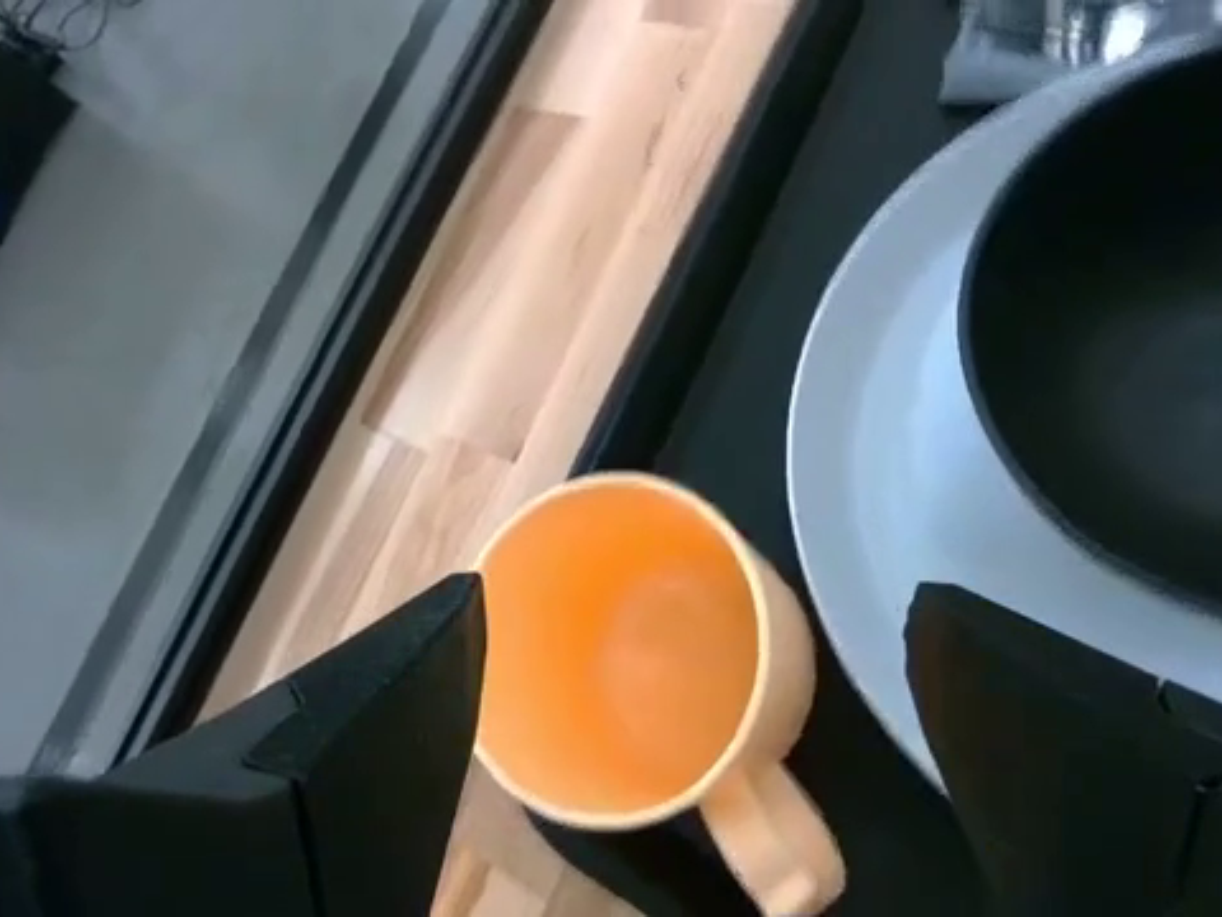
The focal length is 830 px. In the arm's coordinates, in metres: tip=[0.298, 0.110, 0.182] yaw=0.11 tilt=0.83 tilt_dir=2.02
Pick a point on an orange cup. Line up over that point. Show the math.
Orange cup: at (627, 648)
Where the gripper would land: (848, 737)
Error right in the picture ≈ -0.067 m
Error up in the picture ≈ 0.030 m
Picture right, in the arm's axes = (cos(yaw), sin(yaw)) = (cos(0.11), sin(0.11)) = (0.994, 0.110)
Picture up, in the arm's axes = (-sin(yaw), cos(yaw)) = (-0.110, 0.994)
Move = error right · picture right + error up · picture up = -0.067 · (0.994, 0.110) + 0.030 · (-0.110, 0.994) = (-0.070, 0.022) m
New position = tip + move = (0.298, 0.110) + (-0.070, 0.022) = (0.228, 0.132) m
Length of the move = √((-0.070)² + 0.022²) = 0.073 m
Lined up already (within 0.02 m)? 0.073 ≥ 0.02, so no
